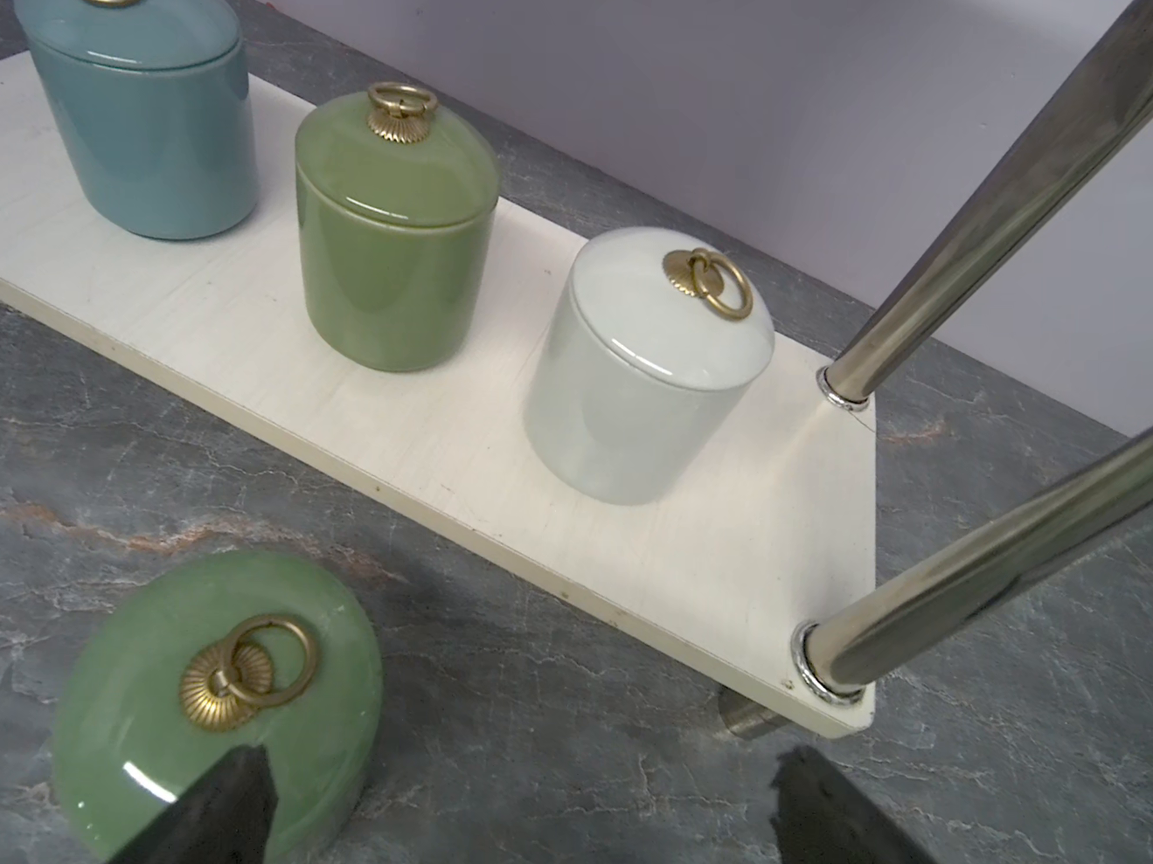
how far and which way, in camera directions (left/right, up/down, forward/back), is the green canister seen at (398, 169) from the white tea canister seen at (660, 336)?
87 mm left, 57 mm up and 14 mm forward.
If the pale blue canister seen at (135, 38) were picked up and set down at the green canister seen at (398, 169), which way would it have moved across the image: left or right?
Right.
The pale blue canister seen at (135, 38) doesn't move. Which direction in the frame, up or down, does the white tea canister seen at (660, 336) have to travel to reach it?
Up.
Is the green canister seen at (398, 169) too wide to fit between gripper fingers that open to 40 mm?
Yes.
